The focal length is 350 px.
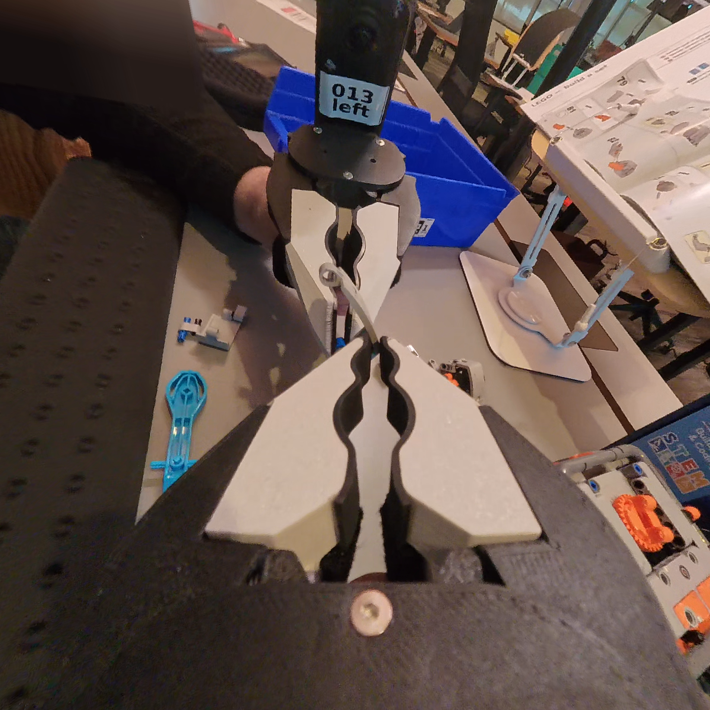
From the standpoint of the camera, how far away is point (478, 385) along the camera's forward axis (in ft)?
1.059

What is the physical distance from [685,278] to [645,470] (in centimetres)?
19.5

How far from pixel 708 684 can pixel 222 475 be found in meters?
0.302

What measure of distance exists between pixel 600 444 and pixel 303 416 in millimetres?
421

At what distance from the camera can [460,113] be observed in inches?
94.98

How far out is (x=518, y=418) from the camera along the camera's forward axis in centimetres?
35.8

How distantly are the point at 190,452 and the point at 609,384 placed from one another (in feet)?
1.686

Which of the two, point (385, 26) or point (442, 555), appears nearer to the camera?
point (442, 555)

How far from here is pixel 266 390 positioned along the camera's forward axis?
0.929 feet

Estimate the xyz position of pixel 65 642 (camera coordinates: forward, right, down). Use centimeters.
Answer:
(15.2, -12.4, 12.5)

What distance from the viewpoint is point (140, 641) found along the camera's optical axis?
48mm

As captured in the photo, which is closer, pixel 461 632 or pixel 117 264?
pixel 461 632

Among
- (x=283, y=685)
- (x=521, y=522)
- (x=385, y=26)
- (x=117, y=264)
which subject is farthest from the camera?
(x=117, y=264)

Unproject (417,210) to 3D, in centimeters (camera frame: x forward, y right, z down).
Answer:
(21.6, 3.9, -8.8)

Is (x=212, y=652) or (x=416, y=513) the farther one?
(x=416, y=513)

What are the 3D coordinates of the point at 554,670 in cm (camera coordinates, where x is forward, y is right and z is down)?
(4.1, 2.5, 4.0)

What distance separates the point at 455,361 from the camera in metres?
0.333

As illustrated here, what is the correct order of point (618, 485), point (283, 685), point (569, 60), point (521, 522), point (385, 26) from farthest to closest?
point (569, 60)
point (618, 485)
point (385, 26)
point (521, 522)
point (283, 685)

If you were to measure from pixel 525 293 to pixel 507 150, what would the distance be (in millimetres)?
754

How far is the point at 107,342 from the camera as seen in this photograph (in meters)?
0.246

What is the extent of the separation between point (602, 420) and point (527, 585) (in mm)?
450

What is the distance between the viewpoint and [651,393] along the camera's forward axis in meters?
0.482

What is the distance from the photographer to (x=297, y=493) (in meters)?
0.070
